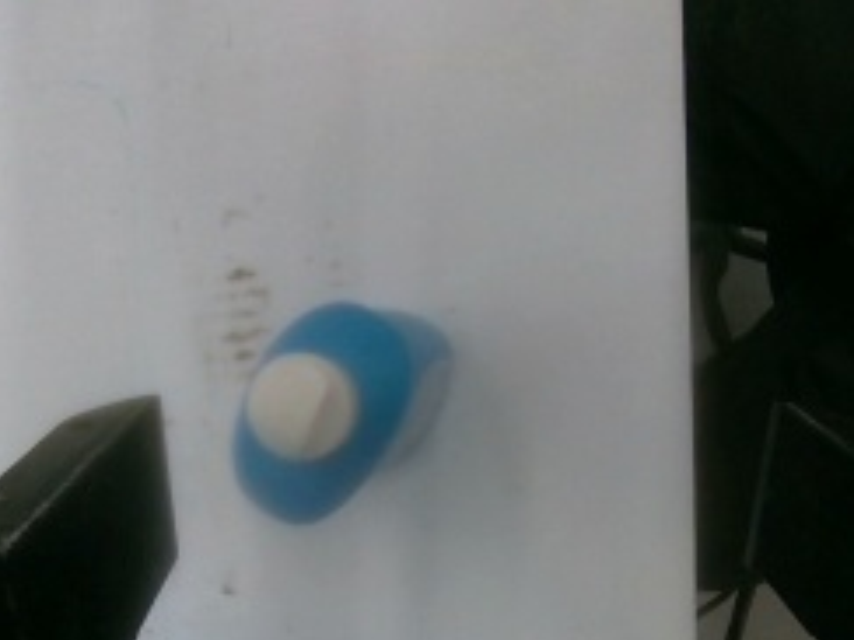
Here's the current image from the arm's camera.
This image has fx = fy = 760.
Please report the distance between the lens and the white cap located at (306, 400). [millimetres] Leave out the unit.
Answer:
223
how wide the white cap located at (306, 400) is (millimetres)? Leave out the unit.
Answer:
33
